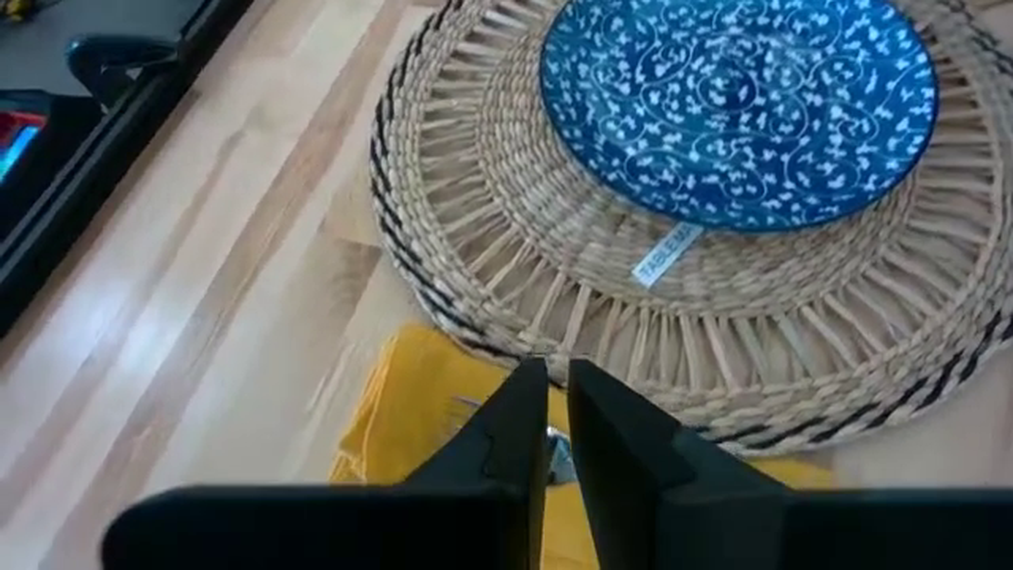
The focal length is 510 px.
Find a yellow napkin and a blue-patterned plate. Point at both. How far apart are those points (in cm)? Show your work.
Yellow napkin: at (428, 377), depth ≈ 22.7 cm
Blue-patterned plate: at (739, 108), depth ≈ 28.8 cm
Offset in the image plane ≈ 21.8 cm
Depth offset = 28.8 - 22.7 = 6.1 cm
Distance = √(offset in the image plane² + depth offset²) = √(21.8² + 6.1²) = 22.6 cm
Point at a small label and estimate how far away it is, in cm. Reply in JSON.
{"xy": [684, 235], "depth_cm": 26.8}
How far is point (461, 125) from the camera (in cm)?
31.4
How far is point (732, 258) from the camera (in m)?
0.261
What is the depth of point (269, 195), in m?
0.312
